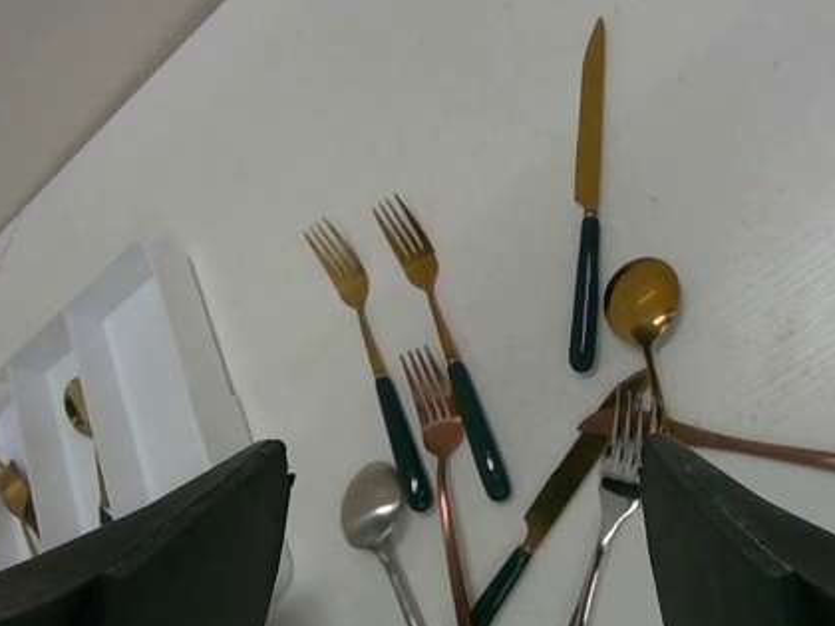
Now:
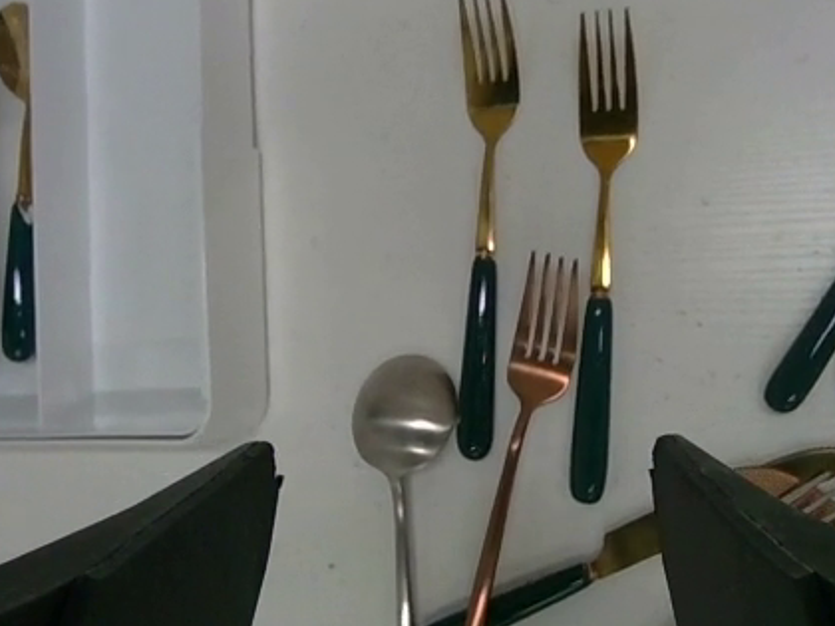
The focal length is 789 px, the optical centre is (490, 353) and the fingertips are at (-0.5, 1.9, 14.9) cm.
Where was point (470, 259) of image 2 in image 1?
[373, 382]
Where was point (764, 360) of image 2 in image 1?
[564, 346]
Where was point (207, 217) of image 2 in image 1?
[207, 440]
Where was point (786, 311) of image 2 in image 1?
[561, 309]
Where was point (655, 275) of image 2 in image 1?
[482, 333]
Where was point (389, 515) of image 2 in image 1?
[389, 587]
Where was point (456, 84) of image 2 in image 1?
[329, 286]
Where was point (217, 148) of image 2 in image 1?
[204, 399]
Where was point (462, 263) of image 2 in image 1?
[370, 389]
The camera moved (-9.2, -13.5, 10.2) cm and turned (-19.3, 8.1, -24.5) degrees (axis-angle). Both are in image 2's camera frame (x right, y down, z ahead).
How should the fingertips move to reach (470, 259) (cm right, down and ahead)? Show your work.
In image 1: (373, 382)
Lens distortion: small
Without the rotation = (373, 382) rotated by (19.3, -8.1, 24.5) degrees = (306, 31)
Parallax in y = 31 - 259 = -228 px
Pixels from centre = 31 - 353 = -322 px
Depth = (focal length * move down - pixels from centre * move ahead) / parallax = (789 * (-13.5) - (-322) * 10.2) / (-228) = (-10651.5 - (-3284.4)) / (-228) = -7367.1 / (-228) = 32.3 cm
Right of the camera = (x - centre x) * depth / focal length = (470 - 490) * 32.3 / 789 = -0.8 cm
Down from the camera = (y - centre y) * depth / focal length = (259 - 353) * 32.3 / 789 = -3.8 cm
Offset = (right, down, depth) - fingertips = (-0.8, -3.8, 32.3) - (-0.5, 1.9, 14.9) = (-0.3, -5.7, 17.4) cm
Between the fingers? no
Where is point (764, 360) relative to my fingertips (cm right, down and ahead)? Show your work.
In image 1: (564, 346)
Lens distortion: small
Without the rotation = (564, 346) rotated by (19.3, -8.1, 24.5) degrees = (510, 87)
Parallax in y = 87 - 360 = -273 px
Pixels from centre = 87 - 353 = -266 px
Depth = (focal length * move down - pixels from centre * move ahead) / parallax = (789 * (-13.5) - (-266) * 10.2) / (-273) = (-10651.5 - (-2713.2)) / (-273) = -7938.3 / (-273) = 29.1 cm
Right of the camera = (x - centre x) * depth / focal length = (764 - 490) * 29.1 / 789 = 10.1 cm
Down from the camera = (y - centre y) * depth / focal length = (360 - 353) * 29.1 / 789 = 0.3 cm
Offset = (right, down, depth) - fingertips = (10.1, 0.3, 29.1) - (-0.5, 1.9, 14.9) = (10.6, -1.6, 14.2) cm
Between the fingers? no
